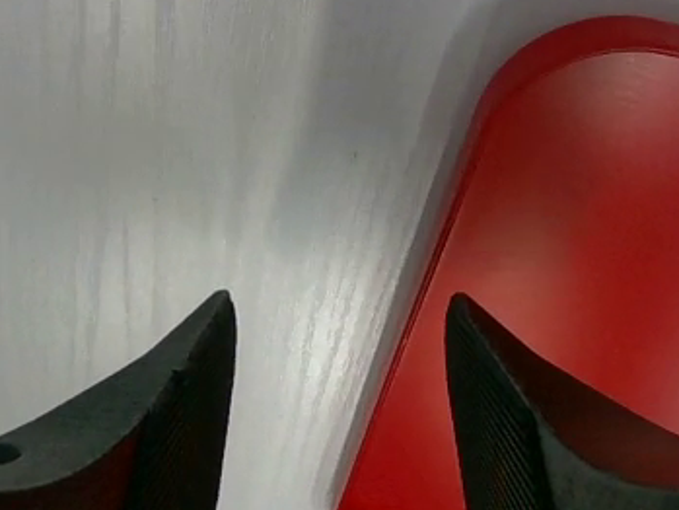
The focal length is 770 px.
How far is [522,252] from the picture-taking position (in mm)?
158

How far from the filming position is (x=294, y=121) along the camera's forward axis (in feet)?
0.47

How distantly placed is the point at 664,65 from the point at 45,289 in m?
0.14

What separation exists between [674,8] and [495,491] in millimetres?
82

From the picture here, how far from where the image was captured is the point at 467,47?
13.1 cm

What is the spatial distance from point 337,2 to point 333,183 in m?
0.04

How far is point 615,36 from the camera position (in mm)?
121

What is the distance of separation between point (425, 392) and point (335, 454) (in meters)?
0.04

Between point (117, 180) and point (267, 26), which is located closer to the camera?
point (267, 26)

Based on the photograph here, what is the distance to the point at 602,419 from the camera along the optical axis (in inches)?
3.44

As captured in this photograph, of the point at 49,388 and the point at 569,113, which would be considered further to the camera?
the point at 49,388

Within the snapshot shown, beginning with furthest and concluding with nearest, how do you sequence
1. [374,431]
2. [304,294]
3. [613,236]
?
1. [374,431]
2. [304,294]
3. [613,236]

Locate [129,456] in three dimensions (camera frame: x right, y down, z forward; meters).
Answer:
(-0.022, 0.021, 0.080)

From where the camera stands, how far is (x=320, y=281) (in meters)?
0.17

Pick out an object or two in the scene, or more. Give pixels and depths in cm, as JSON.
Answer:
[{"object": "bare worktop", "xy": [24, 45], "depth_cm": 14.0}, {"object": "red lid", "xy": [664, 318], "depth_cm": 16.6}]

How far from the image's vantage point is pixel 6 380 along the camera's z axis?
209 millimetres

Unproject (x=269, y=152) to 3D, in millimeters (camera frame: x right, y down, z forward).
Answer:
(-14, -20, 150)

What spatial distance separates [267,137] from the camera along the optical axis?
148 millimetres
